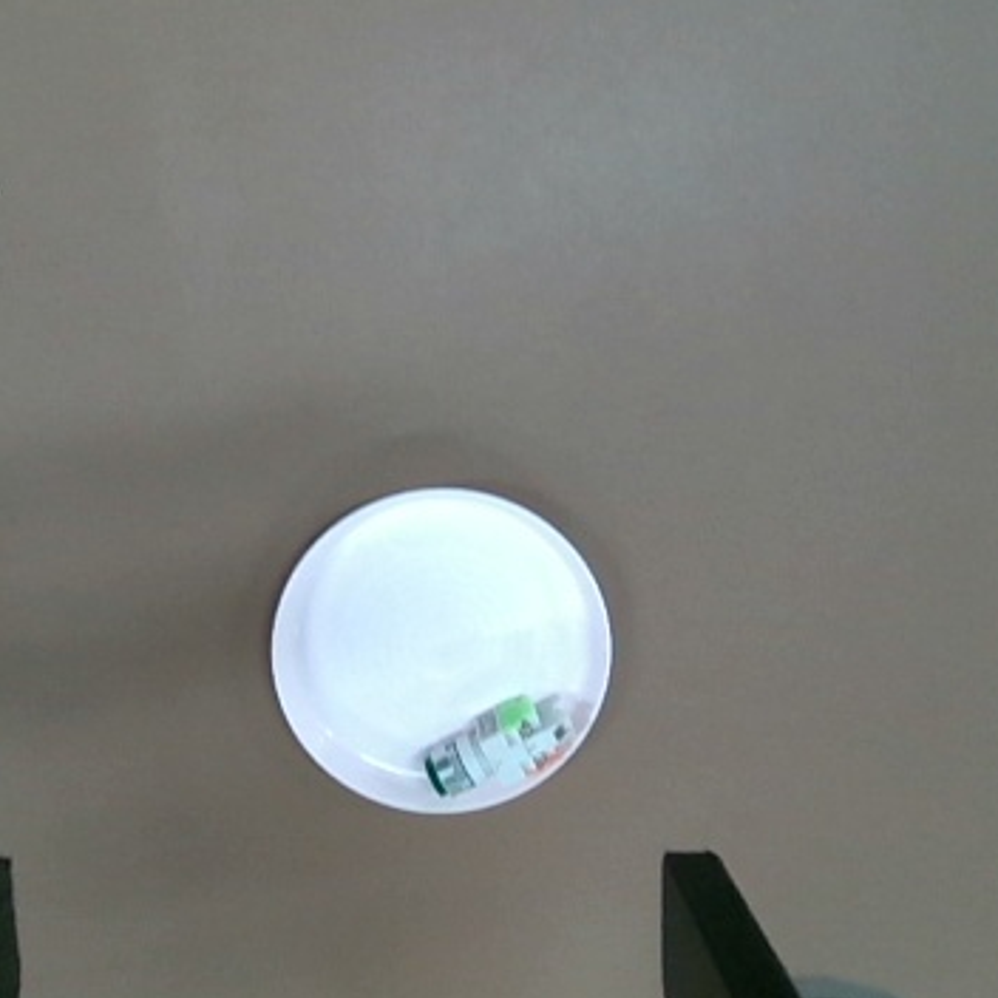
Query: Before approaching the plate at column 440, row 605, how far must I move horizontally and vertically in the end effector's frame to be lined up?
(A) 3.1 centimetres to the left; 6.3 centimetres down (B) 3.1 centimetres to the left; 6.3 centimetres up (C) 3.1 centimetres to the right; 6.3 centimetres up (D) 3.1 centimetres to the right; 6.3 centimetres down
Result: (D) 3.1 centimetres to the right; 6.3 centimetres down
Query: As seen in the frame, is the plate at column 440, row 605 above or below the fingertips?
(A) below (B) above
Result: (B) above
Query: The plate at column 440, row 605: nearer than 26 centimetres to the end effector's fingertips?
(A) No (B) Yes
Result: (A) No
